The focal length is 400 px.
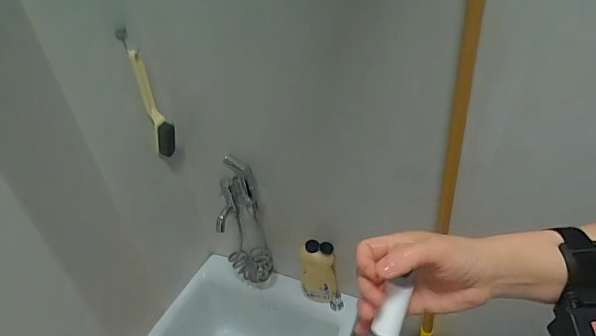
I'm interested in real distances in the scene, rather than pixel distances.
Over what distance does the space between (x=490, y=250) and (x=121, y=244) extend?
901 mm

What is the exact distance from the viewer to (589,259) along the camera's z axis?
329 millimetres

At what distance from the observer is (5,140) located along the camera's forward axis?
84.2 cm

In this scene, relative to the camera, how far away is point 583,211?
71.5cm

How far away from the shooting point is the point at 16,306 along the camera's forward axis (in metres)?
0.985

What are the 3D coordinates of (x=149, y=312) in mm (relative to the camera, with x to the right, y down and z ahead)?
(-415, 402, 1105)

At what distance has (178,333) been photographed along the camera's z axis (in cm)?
101.9

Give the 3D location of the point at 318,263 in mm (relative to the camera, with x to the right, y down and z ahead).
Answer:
(45, 209, 871)

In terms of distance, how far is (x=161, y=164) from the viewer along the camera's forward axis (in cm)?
86.3

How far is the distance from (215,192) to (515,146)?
24.98 inches

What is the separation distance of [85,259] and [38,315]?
189mm

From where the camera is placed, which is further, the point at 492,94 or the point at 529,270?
the point at 492,94

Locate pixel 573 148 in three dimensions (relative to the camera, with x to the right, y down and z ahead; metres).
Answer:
(0.441, -0.031, 0.632)

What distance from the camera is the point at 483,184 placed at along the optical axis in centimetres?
69.4

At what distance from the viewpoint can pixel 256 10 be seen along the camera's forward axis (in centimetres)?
38.5

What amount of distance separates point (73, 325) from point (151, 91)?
0.694 metres

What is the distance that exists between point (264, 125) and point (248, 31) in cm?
25.6

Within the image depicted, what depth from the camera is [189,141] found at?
2.871ft

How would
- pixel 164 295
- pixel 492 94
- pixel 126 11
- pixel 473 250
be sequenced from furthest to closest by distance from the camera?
pixel 164 295
pixel 126 11
pixel 492 94
pixel 473 250

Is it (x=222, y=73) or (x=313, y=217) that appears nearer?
(x=222, y=73)

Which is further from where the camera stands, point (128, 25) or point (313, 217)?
point (313, 217)

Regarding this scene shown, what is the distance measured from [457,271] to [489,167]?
0.402 metres

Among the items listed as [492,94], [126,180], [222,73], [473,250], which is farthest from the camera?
[126,180]
